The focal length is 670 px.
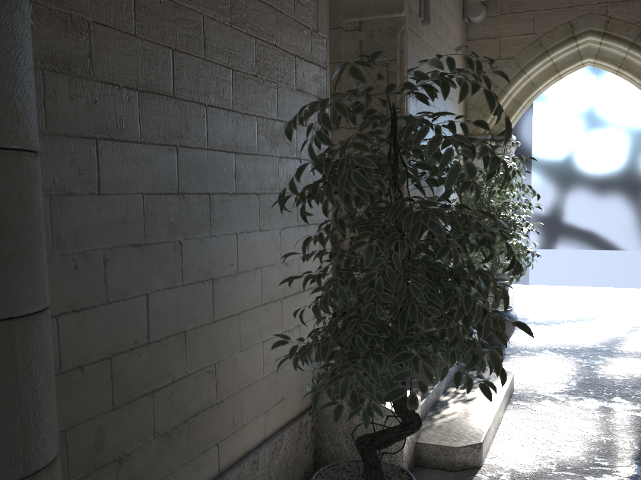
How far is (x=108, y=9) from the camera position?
67.1 inches

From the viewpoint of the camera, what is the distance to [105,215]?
1.69 meters

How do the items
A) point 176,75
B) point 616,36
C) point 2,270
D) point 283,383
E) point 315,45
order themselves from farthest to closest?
1. point 616,36
2. point 315,45
3. point 283,383
4. point 176,75
5. point 2,270

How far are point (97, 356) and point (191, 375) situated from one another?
0.44m

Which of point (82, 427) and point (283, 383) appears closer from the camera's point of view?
point (82, 427)

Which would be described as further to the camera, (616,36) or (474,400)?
(616,36)

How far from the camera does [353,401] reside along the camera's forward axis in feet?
6.12

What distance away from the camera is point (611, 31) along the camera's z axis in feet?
18.6

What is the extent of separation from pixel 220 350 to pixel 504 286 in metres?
0.93

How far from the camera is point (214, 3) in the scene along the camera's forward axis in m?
2.16

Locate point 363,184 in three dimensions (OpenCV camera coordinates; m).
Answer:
(0.11, -0.14, 1.73)

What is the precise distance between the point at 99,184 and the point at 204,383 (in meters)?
0.76

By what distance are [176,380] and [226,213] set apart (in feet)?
1.90

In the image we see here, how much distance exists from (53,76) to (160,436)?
101 centimetres

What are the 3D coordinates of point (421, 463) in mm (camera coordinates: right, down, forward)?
(453, 1002, 2958)

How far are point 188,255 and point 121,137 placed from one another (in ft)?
1.42

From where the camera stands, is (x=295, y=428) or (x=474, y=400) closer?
(x=295, y=428)

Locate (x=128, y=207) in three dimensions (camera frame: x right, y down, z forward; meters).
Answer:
(-0.50, -0.08, 1.77)

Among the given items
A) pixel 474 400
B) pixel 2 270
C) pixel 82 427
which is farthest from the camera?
pixel 474 400

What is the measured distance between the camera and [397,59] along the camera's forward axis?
428 cm

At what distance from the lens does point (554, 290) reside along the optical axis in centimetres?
836

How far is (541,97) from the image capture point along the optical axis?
7.66m

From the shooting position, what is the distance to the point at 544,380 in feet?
14.2
